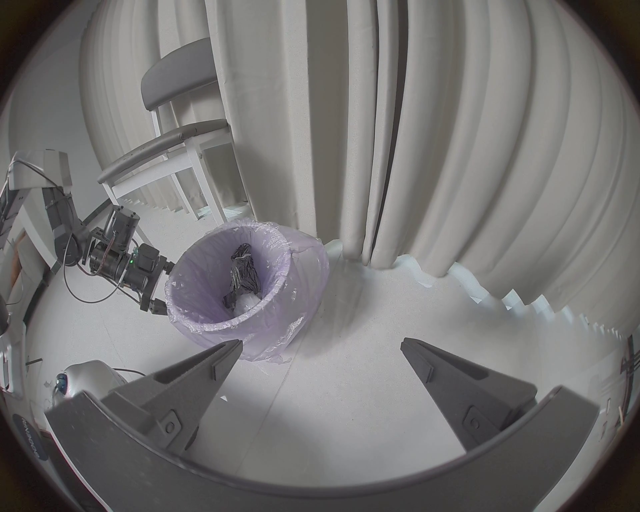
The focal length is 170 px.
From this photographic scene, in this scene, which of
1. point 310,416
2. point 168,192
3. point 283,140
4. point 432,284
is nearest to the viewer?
point 310,416

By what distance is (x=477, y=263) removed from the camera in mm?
448

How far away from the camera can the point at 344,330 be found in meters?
0.43

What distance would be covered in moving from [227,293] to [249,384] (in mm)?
225

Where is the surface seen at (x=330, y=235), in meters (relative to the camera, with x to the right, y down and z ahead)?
(0.037, -0.074, 0.585)

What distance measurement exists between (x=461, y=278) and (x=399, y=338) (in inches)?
14.04

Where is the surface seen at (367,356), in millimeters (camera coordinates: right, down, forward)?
(118, 243, 381)

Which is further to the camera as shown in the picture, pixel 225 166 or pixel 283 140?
pixel 225 166

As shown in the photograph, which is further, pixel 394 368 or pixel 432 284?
pixel 432 284

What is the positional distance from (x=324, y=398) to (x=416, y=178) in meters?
0.52

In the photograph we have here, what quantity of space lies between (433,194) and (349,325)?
413mm

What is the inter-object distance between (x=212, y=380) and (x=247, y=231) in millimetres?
321

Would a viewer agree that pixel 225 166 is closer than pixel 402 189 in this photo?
No

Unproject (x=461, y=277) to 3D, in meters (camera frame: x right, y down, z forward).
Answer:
(0.519, 0.073, 0.522)

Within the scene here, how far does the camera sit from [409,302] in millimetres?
475

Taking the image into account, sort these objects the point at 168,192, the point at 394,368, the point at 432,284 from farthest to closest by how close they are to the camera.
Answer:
the point at 168,192 → the point at 432,284 → the point at 394,368

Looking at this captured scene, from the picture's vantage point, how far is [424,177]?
33.2 cm

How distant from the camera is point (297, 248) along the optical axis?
0.30m

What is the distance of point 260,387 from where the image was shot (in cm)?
33.2

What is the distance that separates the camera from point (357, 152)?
0.32 meters

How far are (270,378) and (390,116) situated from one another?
23.60 inches

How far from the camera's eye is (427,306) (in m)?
0.46

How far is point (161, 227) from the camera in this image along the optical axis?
823mm
